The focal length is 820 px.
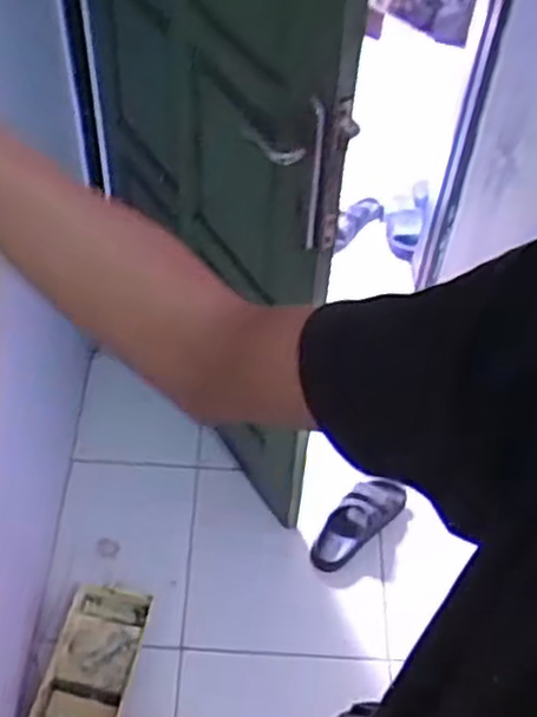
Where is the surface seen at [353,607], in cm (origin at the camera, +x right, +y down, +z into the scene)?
(17.2, 50.7, 173.5)

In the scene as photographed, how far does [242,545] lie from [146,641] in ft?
0.94

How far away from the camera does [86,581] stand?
1705mm

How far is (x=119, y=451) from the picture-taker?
1844 millimetres

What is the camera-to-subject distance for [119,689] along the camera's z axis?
61.62 inches

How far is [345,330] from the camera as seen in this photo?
0.39 metres

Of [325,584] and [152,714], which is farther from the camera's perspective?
[325,584]

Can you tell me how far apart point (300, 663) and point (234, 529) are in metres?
0.30

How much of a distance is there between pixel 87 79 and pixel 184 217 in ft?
1.18

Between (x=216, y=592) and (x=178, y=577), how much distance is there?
0.08 meters

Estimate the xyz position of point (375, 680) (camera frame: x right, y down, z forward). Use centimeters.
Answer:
(20.5, 61.7, 164.3)

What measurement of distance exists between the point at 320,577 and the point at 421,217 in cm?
106.2

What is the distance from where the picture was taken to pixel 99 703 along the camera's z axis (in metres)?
1.55

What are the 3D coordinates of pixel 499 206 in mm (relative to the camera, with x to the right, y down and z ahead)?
(566, -374, 2021)

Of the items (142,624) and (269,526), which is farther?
(269,526)

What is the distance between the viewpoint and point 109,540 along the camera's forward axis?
5.748ft

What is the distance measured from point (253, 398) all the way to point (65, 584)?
4.509 feet

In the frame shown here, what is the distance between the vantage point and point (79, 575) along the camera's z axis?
1.71 meters

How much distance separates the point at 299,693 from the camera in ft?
5.33

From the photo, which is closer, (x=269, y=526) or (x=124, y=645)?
(x=124, y=645)

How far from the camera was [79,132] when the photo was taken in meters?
1.81
